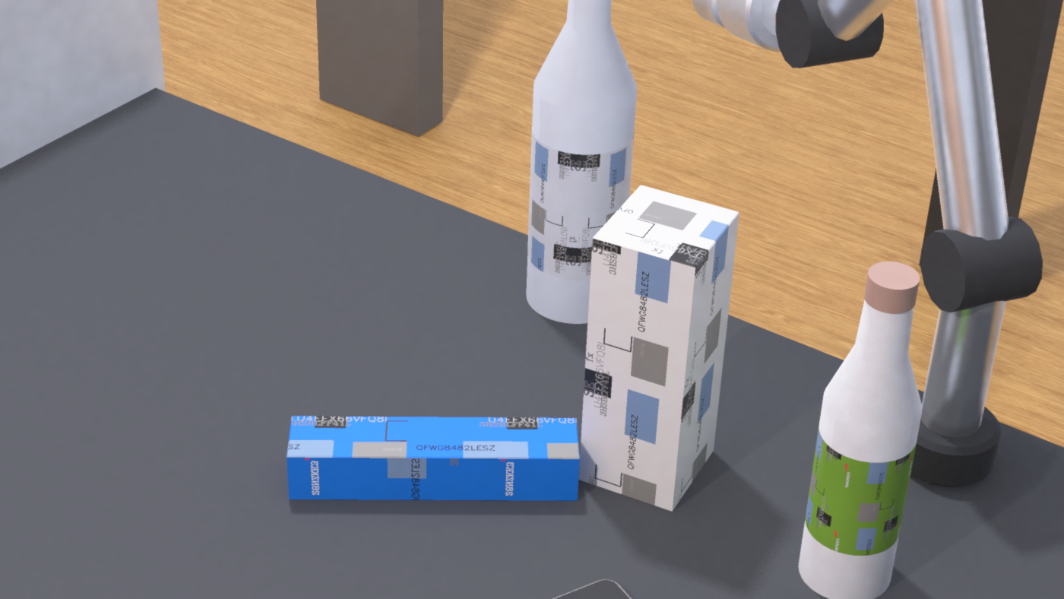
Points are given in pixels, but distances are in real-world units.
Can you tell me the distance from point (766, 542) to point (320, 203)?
0.535 metres

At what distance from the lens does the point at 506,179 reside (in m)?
2.938

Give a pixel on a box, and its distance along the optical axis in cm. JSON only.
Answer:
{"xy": [656, 344], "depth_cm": 119.8}

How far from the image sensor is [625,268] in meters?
1.179

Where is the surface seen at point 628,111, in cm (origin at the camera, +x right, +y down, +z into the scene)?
(7.1, -13.7, 136.1)

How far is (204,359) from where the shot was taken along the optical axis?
139.2 centimetres

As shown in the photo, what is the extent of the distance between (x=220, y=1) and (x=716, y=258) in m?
2.407

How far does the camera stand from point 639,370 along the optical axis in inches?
47.84

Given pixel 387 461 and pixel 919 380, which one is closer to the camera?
pixel 387 461

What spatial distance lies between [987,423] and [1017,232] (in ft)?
0.506

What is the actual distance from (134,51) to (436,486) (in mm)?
639

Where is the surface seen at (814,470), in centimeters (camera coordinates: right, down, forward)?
(17.7, 10.7, 117.1)

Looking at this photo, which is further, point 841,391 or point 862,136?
point 862,136

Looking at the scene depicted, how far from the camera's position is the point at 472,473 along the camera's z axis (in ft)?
4.115

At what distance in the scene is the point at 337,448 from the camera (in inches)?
49.19

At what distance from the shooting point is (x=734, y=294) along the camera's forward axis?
2687 mm

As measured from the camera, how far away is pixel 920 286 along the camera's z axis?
2.721 m

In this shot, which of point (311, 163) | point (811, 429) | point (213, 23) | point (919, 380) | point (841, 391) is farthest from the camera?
point (213, 23)
